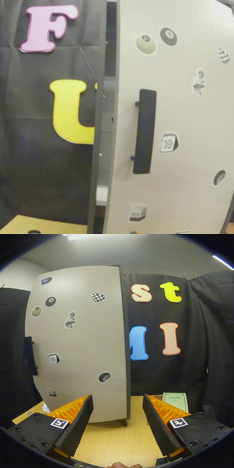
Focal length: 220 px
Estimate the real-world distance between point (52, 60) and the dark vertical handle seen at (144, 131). Approximately 0.79 metres
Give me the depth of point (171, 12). Approximately 0.40 metres
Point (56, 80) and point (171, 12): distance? Approximately 0.70 metres
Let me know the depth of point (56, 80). Approximately 0.97 metres
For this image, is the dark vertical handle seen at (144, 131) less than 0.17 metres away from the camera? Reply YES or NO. NO
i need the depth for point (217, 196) Approximately 0.45 metres
